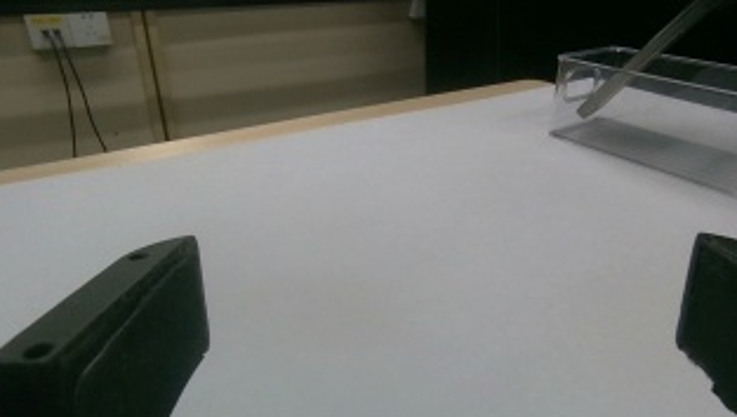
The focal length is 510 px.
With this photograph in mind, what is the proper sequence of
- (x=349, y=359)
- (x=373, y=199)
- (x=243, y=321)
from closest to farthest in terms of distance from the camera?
(x=349, y=359)
(x=243, y=321)
(x=373, y=199)

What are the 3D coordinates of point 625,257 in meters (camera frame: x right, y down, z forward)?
(0.151, 0.029, 0.292)

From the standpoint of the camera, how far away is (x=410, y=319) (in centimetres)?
24.5

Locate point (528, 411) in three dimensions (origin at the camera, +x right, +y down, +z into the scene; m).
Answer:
(0.062, 0.079, 0.194)

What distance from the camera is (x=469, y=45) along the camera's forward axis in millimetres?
1468

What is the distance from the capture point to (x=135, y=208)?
1.135 feet

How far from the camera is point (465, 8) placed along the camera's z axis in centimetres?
141.5

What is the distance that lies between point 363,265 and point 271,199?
106 millimetres

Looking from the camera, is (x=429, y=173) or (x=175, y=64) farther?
(x=175, y=64)

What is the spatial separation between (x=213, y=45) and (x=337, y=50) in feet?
1.37

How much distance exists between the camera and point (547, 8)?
4.374ft

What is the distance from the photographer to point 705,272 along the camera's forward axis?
8.1cm

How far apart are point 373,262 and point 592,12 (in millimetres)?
1186

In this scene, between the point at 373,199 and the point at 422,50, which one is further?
the point at 422,50

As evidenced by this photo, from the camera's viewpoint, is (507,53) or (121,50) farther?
(507,53)

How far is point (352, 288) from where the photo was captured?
0.877 ft

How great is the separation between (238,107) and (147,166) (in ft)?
4.12

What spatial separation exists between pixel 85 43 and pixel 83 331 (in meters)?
1.45

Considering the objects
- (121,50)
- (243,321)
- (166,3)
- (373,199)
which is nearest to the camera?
(243,321)

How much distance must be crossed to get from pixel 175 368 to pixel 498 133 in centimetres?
44.4

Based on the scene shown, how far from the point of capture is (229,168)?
409 millimetres

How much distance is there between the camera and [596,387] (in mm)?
204

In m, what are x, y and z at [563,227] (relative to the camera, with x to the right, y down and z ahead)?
(0.126, 0.012, 0.324)
